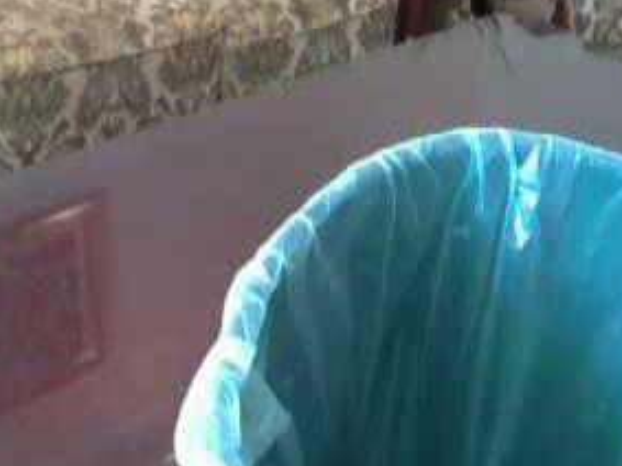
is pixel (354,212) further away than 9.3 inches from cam Yes
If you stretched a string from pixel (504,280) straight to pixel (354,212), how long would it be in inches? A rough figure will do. ~3 inches
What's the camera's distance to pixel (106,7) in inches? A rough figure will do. That's 58 inches.
